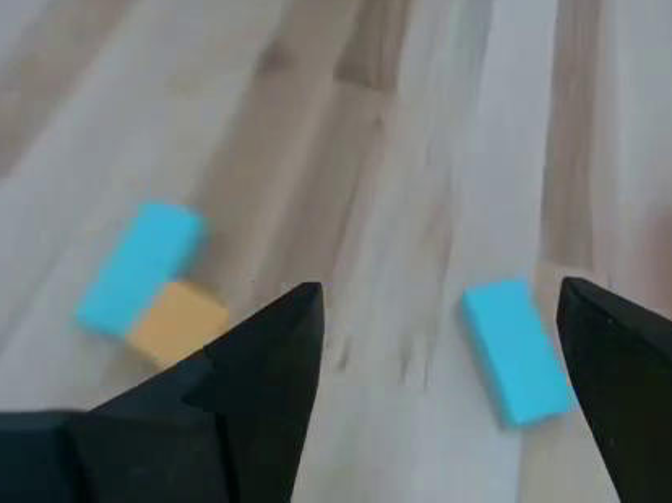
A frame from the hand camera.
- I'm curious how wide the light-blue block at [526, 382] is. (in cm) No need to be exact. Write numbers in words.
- Three centimetres.
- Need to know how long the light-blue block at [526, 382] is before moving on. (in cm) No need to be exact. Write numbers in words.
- Six centimetres.
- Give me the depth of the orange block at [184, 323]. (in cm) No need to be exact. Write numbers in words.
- Twenty centimetres.
